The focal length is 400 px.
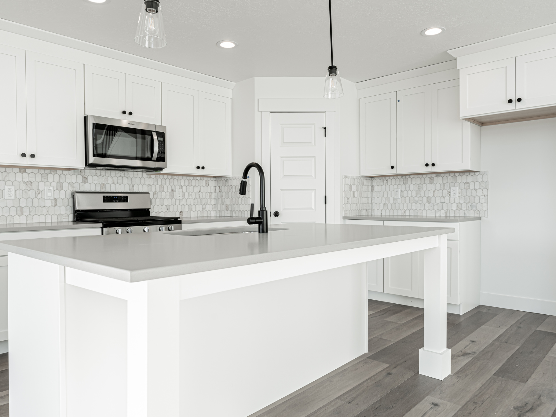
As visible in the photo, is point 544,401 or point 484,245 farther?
point 484,245

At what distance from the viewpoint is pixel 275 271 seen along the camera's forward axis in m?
1.34

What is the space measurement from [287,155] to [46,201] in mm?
2313

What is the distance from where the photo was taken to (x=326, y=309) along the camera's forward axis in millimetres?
2274

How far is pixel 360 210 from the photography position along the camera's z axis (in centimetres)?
467

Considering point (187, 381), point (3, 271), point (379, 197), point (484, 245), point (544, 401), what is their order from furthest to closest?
point (379, 197) > point (484, 245) > point (3, 271) > point (544, 401) > point (187, 381)

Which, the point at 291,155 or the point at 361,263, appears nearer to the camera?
the point at 361,263

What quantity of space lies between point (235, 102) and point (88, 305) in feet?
11.5

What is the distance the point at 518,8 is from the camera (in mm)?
2743

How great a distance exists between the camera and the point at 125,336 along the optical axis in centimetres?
132

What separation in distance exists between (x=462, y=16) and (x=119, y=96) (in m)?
2.87

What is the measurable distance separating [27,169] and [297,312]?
260cm

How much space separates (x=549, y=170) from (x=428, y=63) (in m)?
1.47

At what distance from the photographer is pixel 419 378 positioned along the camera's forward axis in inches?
91.9

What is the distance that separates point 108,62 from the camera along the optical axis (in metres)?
3.47

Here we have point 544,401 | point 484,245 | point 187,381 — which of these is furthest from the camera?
point 484,245

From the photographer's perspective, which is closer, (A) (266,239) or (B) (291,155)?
(A) (266,239)

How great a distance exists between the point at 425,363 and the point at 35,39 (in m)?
3.59

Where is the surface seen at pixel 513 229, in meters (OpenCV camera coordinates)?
(2.25, 0.20, 3.84)

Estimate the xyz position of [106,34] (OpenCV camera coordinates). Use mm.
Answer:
(-1349, -1367, 3108)

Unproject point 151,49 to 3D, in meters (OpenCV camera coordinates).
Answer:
(-1.14, -1.43, 3.55)

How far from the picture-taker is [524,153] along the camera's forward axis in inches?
148

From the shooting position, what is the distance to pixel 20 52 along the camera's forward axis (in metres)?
2.95
